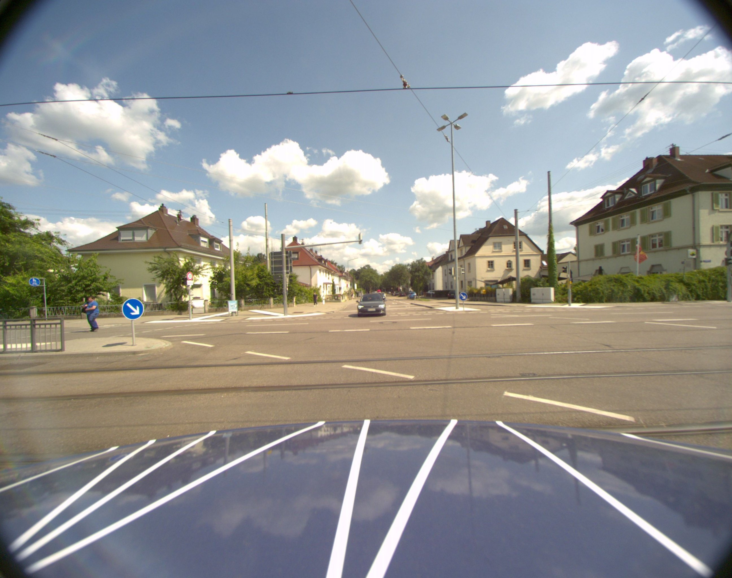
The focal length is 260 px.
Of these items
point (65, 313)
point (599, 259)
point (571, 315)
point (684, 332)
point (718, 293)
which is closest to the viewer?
point (684, 332)

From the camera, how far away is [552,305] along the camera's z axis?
20.4 meters

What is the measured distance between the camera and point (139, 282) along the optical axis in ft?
81.1

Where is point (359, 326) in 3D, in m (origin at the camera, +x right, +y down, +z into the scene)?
(-0.33, 1.56, 11.58)

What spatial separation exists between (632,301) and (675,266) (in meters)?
12.0

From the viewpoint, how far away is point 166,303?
2470 cm

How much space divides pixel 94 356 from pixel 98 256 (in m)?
22.8

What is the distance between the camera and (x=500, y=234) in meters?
41.6

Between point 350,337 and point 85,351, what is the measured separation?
7531mm

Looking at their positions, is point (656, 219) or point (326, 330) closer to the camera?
point (326, 330)

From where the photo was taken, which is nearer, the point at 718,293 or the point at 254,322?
the point at 254,322

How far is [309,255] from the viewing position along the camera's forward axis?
43.9m

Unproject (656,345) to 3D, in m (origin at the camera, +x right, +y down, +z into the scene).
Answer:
(7.05, 1.32, 6.26)

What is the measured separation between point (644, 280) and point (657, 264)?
11144 mm

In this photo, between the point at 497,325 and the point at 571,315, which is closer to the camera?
the point at 497,325

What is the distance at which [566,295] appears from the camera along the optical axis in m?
22.6

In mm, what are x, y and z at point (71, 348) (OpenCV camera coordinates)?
(-8945, 1719, 7776)

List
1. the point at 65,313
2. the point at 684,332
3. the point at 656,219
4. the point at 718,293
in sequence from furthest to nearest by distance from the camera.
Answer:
the point at 656,219
the point at 65,313
the point at 718,293
the point at 684,332

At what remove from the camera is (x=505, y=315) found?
13353 millimetres

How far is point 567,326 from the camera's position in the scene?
9.12m

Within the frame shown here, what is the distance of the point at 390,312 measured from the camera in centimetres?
1875

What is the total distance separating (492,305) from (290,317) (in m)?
17.3

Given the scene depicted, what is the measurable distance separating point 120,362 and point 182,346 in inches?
66.3
